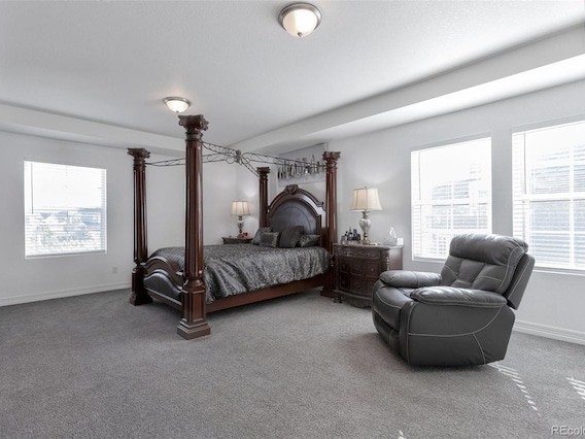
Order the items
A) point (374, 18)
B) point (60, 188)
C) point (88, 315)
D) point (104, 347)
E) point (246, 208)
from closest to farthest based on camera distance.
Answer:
point (374, 18)
point (104, 347)
point (88, 315)
point (60, 188)
point (246, 208)

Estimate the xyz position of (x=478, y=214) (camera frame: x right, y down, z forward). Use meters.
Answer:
(2.20, -0.05, 3.74)

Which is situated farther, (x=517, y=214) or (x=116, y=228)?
(x=116, y=228)

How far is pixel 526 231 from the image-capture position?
11.1ft

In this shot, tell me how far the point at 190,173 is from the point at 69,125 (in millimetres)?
2448

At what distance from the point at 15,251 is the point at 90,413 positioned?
3.88m

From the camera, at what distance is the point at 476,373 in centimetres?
241

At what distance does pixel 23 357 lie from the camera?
2719 mm

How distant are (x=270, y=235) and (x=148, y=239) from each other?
2383 millimetres

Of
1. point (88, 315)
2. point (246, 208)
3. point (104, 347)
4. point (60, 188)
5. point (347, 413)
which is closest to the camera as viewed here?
point (347, 413)

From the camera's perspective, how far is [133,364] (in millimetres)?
2595

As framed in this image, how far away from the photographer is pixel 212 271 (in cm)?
357

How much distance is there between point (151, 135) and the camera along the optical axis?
5.30 m

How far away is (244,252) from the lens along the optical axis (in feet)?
13.8

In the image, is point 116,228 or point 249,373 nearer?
point 249,373

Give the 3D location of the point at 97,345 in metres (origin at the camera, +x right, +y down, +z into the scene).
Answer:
(-1.87, 1.21, 2.98)

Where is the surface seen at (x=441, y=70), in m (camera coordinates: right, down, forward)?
(1.49, -1.50, 3.18)

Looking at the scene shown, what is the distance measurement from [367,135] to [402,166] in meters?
0.77

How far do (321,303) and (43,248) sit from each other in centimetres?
434

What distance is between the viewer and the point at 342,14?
229 cm

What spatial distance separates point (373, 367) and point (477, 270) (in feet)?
4.07

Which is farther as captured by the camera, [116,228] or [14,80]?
[116,228]

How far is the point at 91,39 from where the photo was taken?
2528mm
